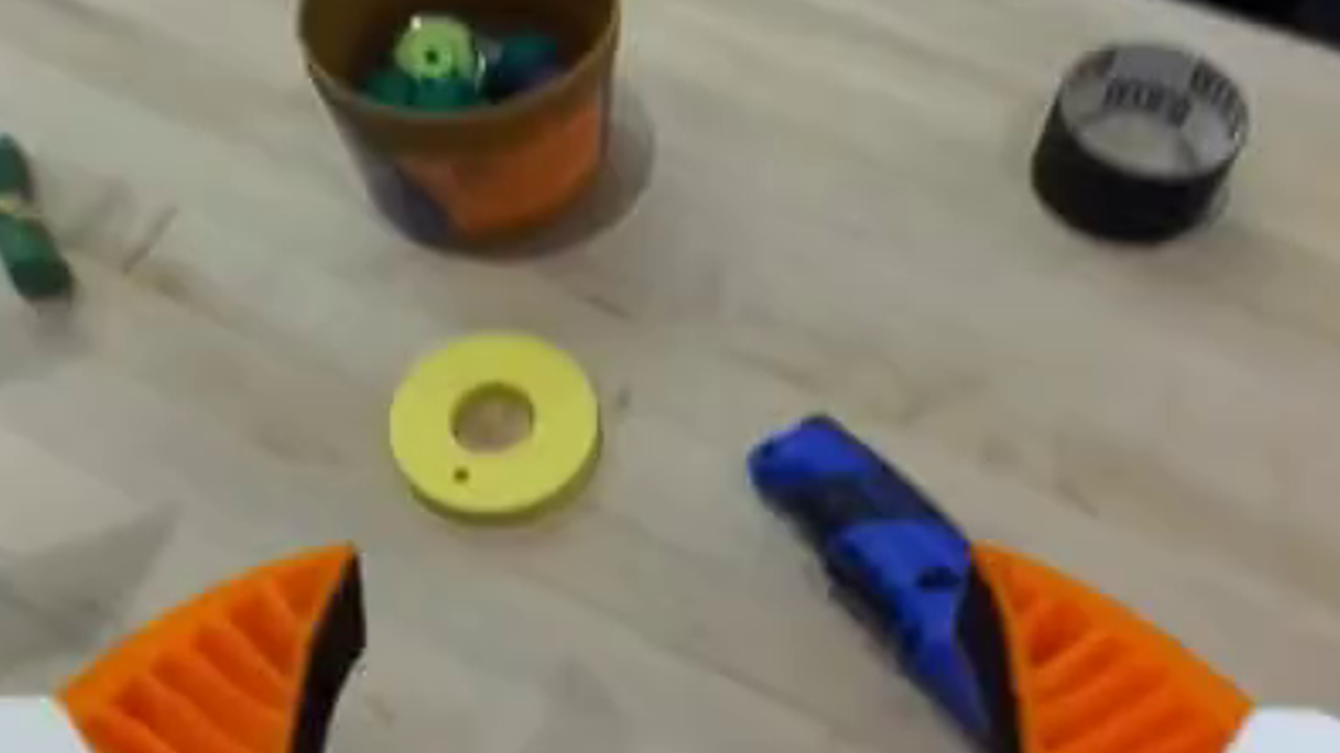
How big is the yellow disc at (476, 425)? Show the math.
Actual size ≈ 8.8 cm
Edge pixels: (391, 425), (598, 425)
Apparent size = 598 − 391 = 207 px
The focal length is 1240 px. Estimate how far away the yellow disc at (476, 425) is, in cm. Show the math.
Depth = focal length × actual size / apparent size = 1240 × 8.8 / 207 = 52.7 cm
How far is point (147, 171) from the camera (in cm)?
61.7
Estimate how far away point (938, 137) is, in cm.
61.4
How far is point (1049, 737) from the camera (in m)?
0.142
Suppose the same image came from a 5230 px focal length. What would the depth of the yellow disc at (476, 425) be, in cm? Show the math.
Depth = focal length × actual size / apparent size = 5230 × 8.8 / 207 = 222.3 cm
